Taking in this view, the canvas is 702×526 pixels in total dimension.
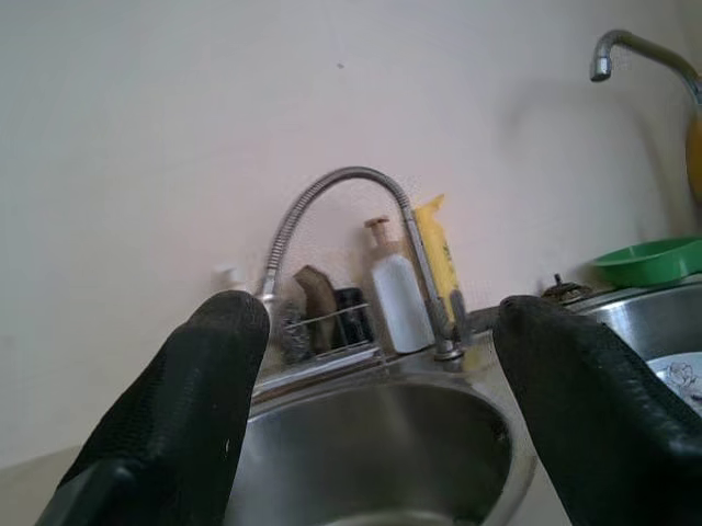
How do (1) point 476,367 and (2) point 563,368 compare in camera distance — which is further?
(1) point 476,367

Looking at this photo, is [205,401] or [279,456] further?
[279,456]

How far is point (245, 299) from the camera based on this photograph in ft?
0.318

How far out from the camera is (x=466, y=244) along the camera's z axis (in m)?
0.646

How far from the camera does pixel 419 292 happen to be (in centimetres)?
58.8

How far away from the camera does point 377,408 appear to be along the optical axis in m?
0.520

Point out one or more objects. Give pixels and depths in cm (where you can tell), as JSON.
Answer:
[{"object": "curved tap", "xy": [353, 172], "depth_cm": 50.4}, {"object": "wall", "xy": [472, 132]}]

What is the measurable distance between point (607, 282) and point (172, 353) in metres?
0.668

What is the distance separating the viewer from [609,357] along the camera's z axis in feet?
0.219

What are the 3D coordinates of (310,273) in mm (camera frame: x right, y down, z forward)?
(-56, 14, 585)

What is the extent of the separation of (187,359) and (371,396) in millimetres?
480

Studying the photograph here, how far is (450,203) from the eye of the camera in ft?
2.110

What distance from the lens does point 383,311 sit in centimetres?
58.9

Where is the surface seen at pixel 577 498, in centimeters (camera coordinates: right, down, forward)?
(3.6, 3.8, 7.2)

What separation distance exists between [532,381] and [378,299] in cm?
50.4

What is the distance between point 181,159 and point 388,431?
1.490ft

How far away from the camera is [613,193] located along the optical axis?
0.720m
